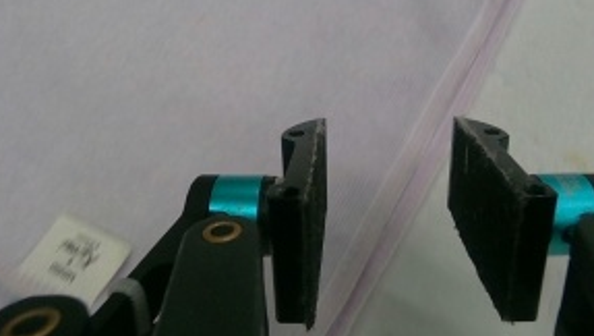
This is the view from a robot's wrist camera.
Q: Is pixel (x=470, y=79) located more distant from the camera compared to pixel (x=160, y=249)?
A: Yes
Q: what depth is pixel (x=446, y=289) at
A: 12.0 cm
Q: Distance of pixel (x=512, y=305) from the lens?
A: 7.2 cm
Q: When you look at this photo, can you tell me which of the two, pixel (x=52, y=135) or pixel (x=431, y=179), is positioned farther away from the camera that took it?
A: Pixel (x=52, y=135)
